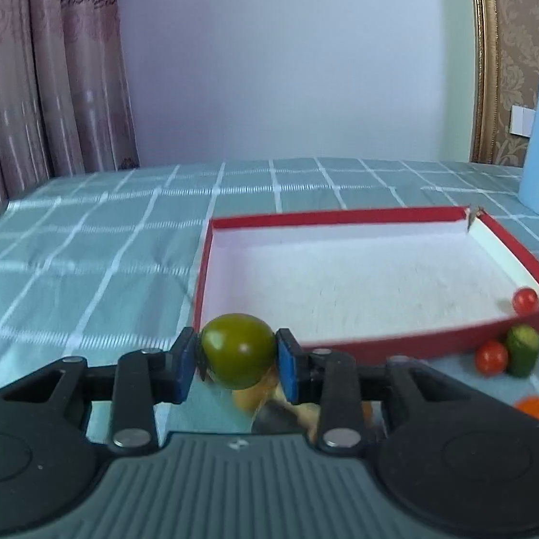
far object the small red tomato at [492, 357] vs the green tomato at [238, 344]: The small red tomato
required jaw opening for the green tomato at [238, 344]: 28 mm
